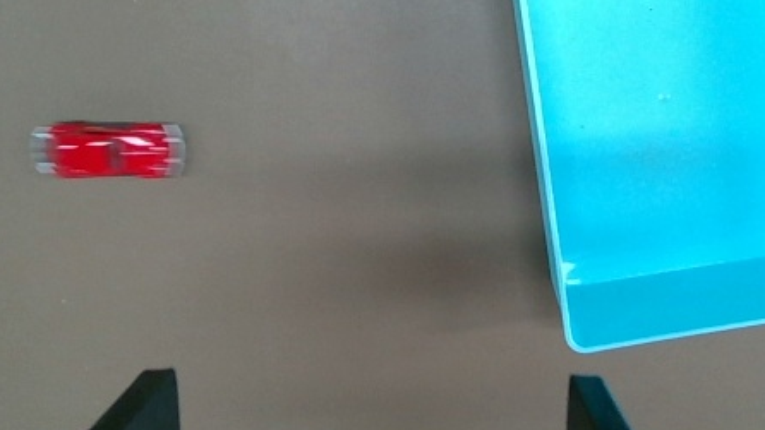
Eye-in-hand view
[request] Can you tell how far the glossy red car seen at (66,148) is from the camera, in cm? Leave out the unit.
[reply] 54.1
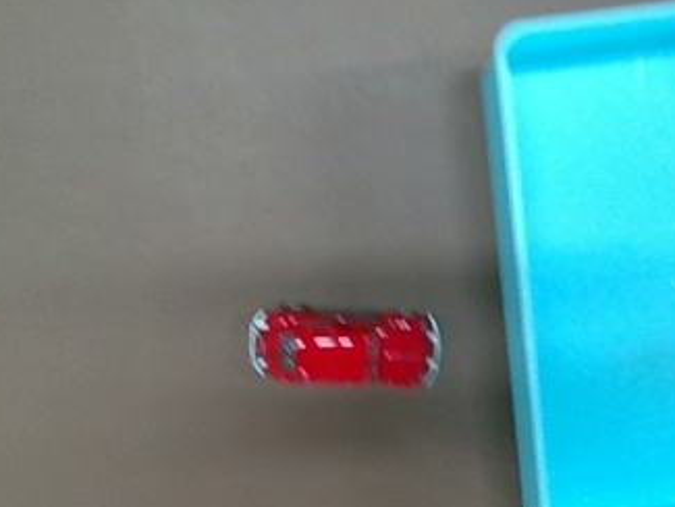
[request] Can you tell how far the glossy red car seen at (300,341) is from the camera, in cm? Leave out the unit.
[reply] 47.5
